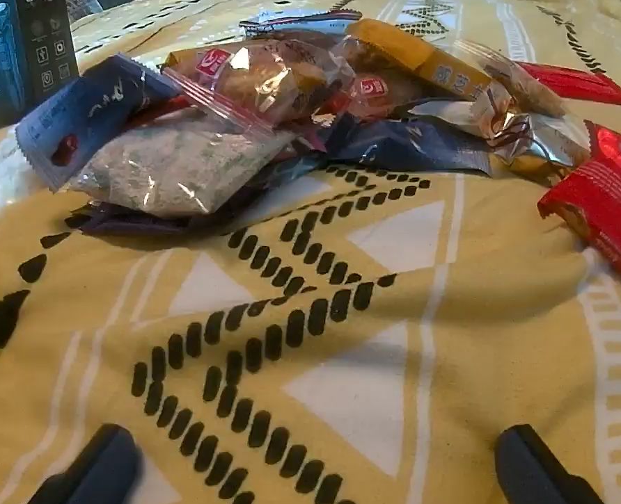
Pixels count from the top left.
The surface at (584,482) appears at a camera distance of 0.065m.
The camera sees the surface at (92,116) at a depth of 0.175m.
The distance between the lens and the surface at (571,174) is 0.144m.
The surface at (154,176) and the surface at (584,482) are 0.171m apart.
